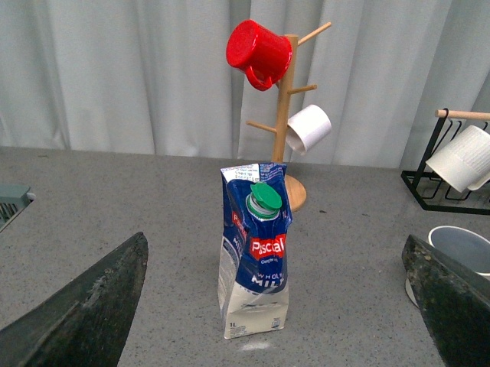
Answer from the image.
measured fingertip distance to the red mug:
363 mm.
